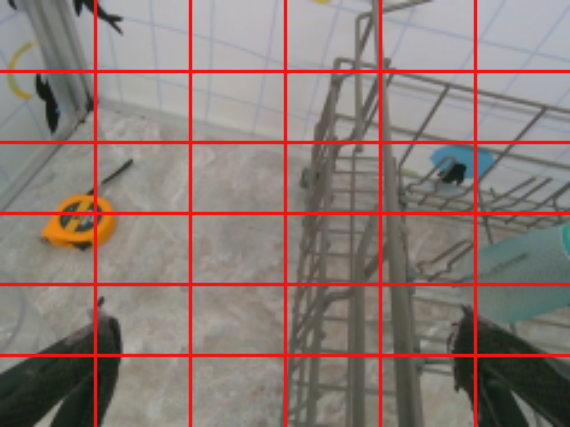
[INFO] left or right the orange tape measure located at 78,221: Left
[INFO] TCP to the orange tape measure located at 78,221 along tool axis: 24.3 centimetres
